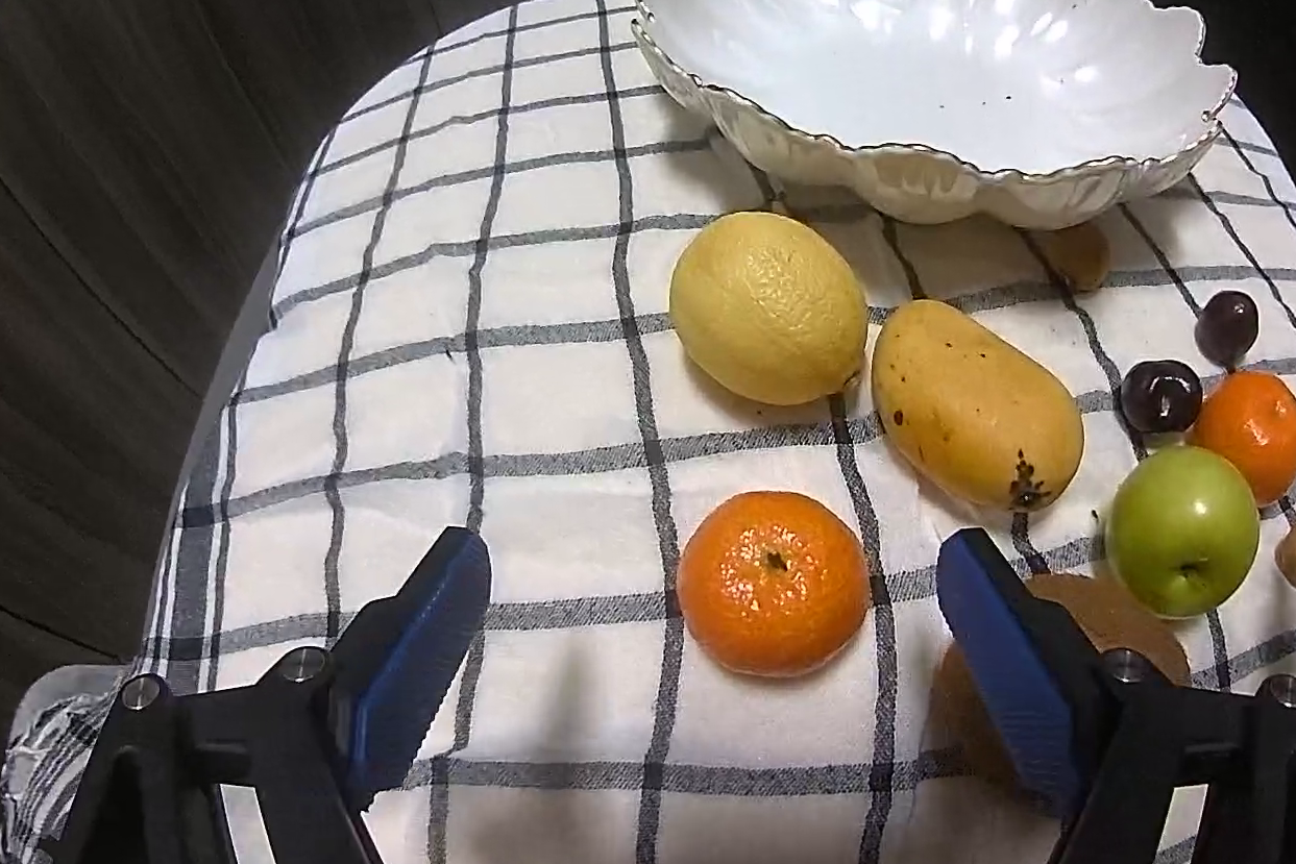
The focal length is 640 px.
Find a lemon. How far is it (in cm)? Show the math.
Pixel: (768, 310)
Edges: (693, 239), (847, 381)
Size in the image = √((847 − 693)² + (381 − 239)²) = 209 px
Actual size ≈ 6.1 cm
Distance from the camera = focal length × actual size ÷ size in the image = 640 × 6.1 ÷ 209 = 18.7 cm
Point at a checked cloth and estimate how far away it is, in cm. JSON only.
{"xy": [612, 818], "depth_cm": 13.7}
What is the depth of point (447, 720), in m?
0.15
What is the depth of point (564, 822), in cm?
13.6
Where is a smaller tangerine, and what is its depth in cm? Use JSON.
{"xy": [774, 577], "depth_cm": 14.0}
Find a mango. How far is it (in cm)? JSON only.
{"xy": [971, 409], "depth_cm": 16.2}
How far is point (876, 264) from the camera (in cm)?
23.6
